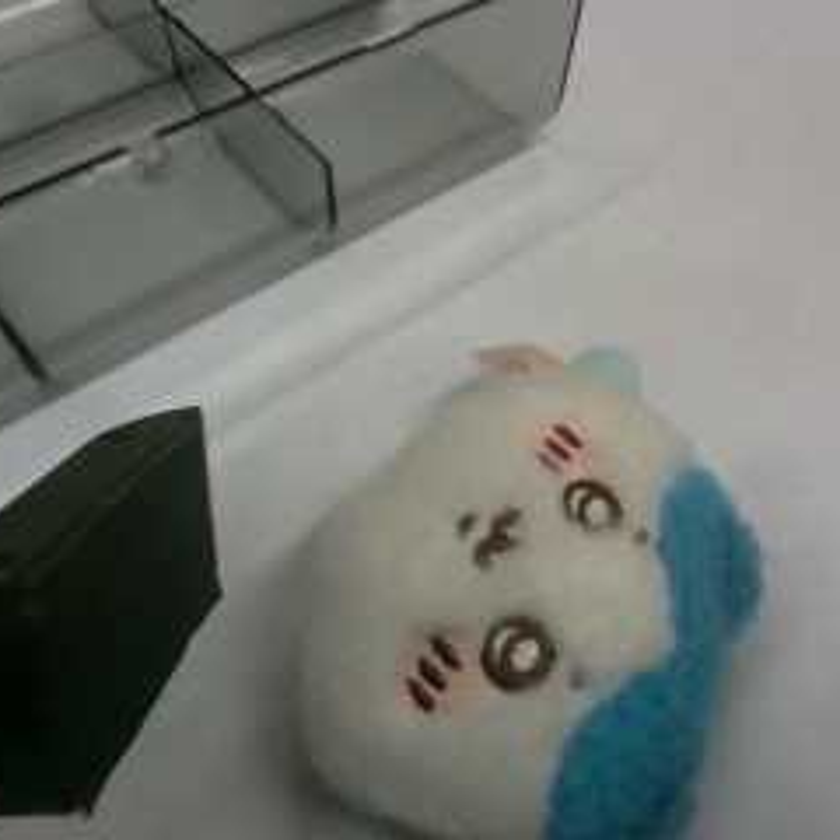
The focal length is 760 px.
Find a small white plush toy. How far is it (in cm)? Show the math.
Pixel: (519, 614)
Edges: (324, 531), (729, 656)
Span in pixels = √((729 - 324)² + (656 - 531)²) = 424 px
True span ≈ 5.3 cm
Depth = focal length · true span / span in pixels = 760 · 5.3 / 424 = 9.5 cm
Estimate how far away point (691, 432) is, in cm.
14.0
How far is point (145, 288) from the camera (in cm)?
12.9
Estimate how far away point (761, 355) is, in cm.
15.1
